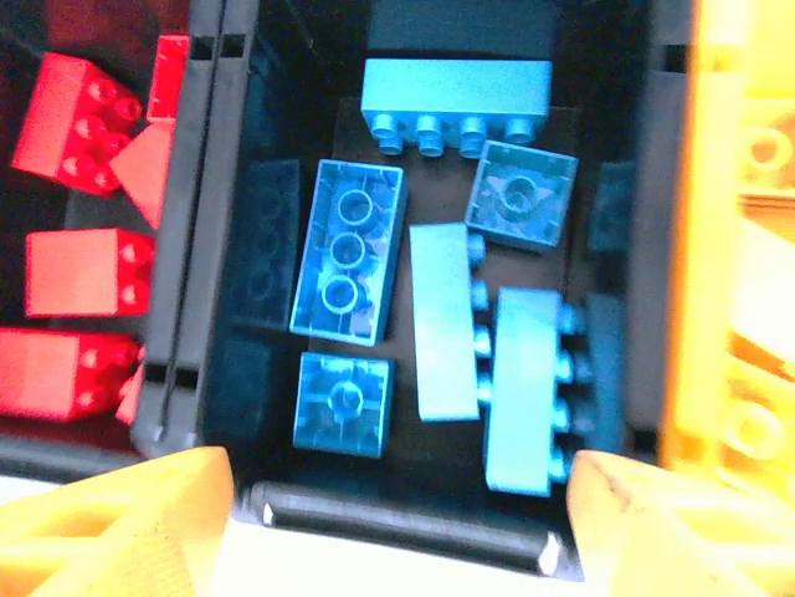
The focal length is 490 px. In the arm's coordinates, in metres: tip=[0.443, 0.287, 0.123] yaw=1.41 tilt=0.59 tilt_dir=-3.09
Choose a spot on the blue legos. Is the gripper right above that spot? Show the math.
Blue legos: pixel (347, 248)
Where the gripper would land: (428, 424)
Offset right in the image ≈ -0.032 m
Offset up in the image ≈ 0.062 m
Image right, in the arm's axes = (cos(yaw), sin(yaw)) = (cos(1.41), sin(1.41)) = (0.160, 0.987)
Image up, in the arm's axes = (-sin(yaw), cos(yaw)) = (-0.987, 0.160)
Move = offset right × image right + offset up × image up = -0.032 × (0.160, 0.987) + 0.062 × (-0.987, 0.160) = (-0.066, -0.022) m
New position = tip + move = (0.443, 0.287) + (-0.066, -0.022) = (0.377, 0.265) m
Distance to move = √((-0.066)² + (-0.022)²) = 0.070 m
Lined up (within 0.02 m)? 0.070 ≥ 0.02, so no
